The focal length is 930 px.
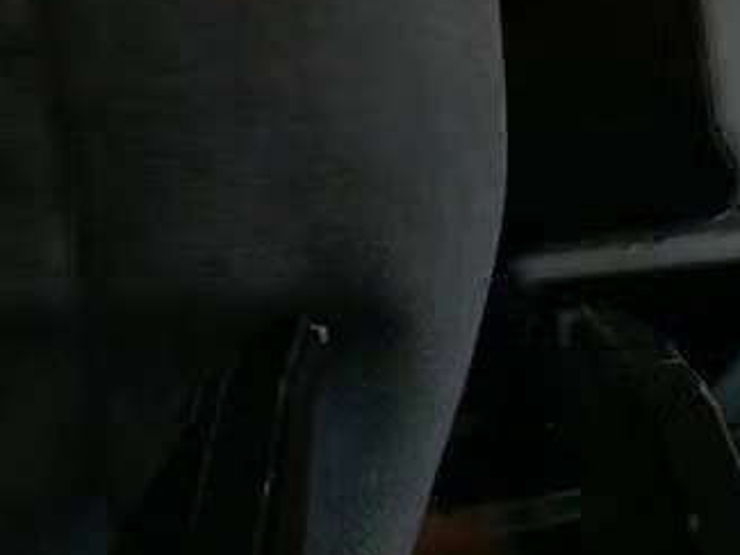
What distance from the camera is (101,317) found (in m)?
0.10

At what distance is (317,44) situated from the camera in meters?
0.10

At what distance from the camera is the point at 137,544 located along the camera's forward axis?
0.237 feet

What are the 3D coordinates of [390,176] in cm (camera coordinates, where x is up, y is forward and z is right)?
(1.2, 10.7, 0.2)

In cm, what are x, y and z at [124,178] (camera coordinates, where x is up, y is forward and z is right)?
(1.1, 9.9, -2.6)

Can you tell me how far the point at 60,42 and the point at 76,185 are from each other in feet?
0.05

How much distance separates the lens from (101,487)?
10.4cm

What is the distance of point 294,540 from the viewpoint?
0.269ft

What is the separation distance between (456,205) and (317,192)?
0.02 meters

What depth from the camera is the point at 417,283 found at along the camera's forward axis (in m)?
0.11

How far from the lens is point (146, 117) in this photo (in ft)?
0.32

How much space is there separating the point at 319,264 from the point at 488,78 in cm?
3.4

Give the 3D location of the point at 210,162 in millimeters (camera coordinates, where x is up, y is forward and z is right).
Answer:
(12, 99, -17)

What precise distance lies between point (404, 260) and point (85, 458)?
4.3 centimetres

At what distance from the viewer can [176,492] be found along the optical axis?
0.08 m

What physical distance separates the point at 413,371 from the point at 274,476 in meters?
0.04

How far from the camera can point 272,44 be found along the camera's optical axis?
9.8cm
